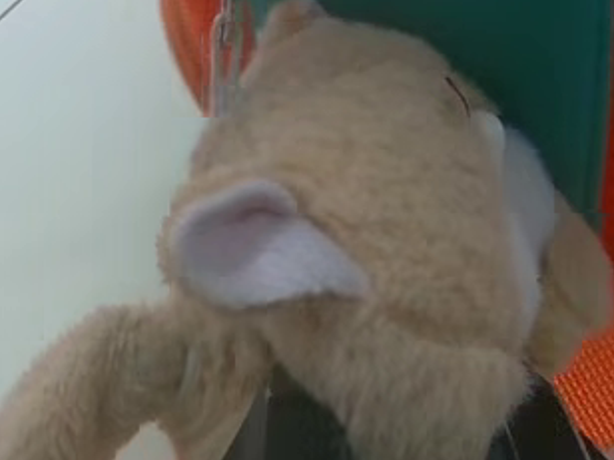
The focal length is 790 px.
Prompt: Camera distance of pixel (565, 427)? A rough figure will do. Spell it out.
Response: Seven centimetres.

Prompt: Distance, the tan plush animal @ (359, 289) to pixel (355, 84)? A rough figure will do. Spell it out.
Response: Three centimetres.

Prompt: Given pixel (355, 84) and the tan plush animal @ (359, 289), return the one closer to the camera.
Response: The tan plush animal @ (359, 289).

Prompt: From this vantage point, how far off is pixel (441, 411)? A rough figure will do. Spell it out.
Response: Seven centimetres.

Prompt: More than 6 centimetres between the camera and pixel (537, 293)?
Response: Yes.

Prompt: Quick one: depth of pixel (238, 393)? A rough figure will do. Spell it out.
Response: Eight centimetres.

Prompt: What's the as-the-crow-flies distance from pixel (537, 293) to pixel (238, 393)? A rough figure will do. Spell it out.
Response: Four centimetres.

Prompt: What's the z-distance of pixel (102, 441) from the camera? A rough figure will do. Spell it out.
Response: Nine centimetres.

